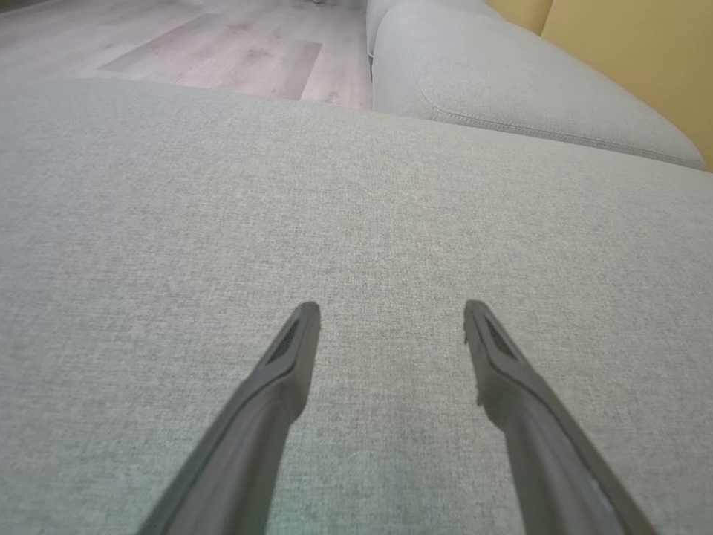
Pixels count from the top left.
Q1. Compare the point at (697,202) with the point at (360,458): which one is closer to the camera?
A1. The point at (360,458)

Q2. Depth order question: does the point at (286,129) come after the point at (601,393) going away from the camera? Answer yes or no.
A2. Yes

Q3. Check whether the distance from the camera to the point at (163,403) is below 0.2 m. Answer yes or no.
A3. Yes

